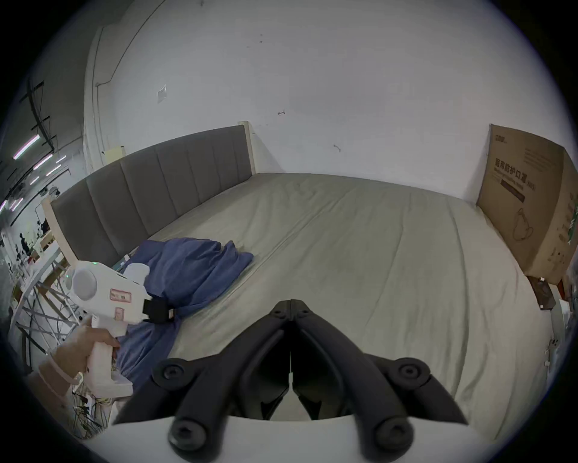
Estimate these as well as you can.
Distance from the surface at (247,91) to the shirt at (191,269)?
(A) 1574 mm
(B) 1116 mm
B
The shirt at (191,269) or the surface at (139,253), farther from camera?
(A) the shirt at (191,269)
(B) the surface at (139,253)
B
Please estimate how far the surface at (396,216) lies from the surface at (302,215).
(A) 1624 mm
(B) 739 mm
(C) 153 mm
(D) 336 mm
D
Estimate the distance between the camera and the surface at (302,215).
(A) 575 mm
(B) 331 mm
A
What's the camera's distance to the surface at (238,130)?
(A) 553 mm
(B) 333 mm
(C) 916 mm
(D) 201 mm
C
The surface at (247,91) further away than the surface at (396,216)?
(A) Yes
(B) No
A
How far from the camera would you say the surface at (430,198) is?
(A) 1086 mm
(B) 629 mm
B
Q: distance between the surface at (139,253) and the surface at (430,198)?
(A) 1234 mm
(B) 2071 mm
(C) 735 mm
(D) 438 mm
A
